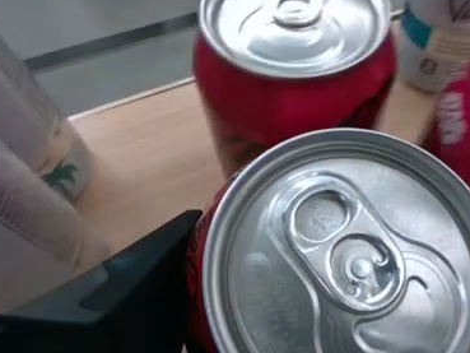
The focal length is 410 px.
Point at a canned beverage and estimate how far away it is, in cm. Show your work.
Position in the image: (294, 50)
Opposite edges: (197, 79), (389, 15)
Span in the image = √((389 - 197)² + (79 - 15)²) = 202 px
Actual span ≈ 5.8 cm
Depth = focal length · actual span / span in the image = 410 · 5.8 / 202 = 11.8 cm
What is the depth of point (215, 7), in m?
0.116
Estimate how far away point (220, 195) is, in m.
0.078
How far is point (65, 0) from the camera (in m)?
1.630
